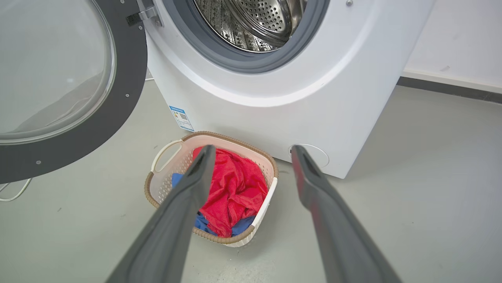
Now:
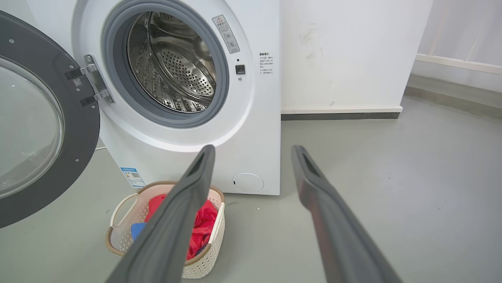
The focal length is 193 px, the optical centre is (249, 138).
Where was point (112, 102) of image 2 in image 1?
[160, 25]
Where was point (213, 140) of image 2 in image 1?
[280, 96]
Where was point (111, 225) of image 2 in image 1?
[152, 170]
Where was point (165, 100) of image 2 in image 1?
[224, 32]
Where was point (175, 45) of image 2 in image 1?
out of view
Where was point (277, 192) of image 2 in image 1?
[343, 175]
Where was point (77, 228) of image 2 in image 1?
[127, 158]
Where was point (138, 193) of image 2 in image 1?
[183, 140]
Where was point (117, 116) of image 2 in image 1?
[166, 45]
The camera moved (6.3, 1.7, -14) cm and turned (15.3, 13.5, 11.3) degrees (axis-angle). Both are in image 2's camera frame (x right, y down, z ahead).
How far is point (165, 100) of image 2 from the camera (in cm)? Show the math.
In image 1: (224, 32)
Lens distortion: small
Corrected for the turn = (224, 32) rotated by (-15.3, -13.5, -11.3) degrees = (165, 98)
Disparity in y = 98 - 100 = -2 px, too small to triangulate
Depth: about 67.6 cm
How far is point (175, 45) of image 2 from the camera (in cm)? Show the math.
In image 1: out of view, so can't triangulate
Depth: about 80.4 cm
